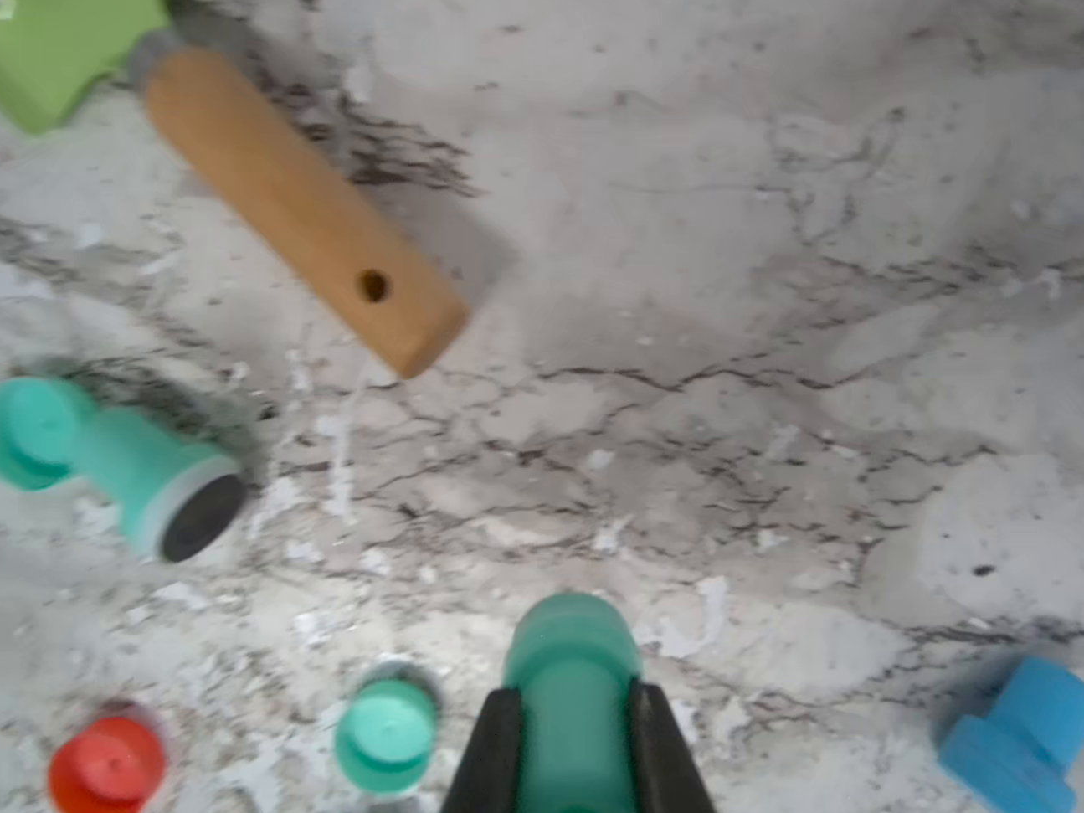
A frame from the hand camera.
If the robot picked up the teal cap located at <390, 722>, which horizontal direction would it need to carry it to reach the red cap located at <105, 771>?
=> left
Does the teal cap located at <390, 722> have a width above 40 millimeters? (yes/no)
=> No
